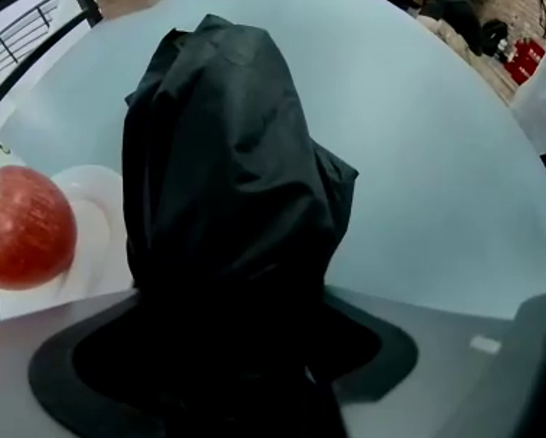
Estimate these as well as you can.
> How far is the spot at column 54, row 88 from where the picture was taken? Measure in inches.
8.9 inches.
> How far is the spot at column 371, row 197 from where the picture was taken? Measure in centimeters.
15.1 centimeters.
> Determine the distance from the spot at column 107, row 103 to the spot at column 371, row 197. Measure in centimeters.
30.5 centimeters.
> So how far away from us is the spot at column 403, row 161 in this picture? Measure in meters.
0.163 meters.
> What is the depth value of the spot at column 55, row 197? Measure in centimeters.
9.4 centimeters.
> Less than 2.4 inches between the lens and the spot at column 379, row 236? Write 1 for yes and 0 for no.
0
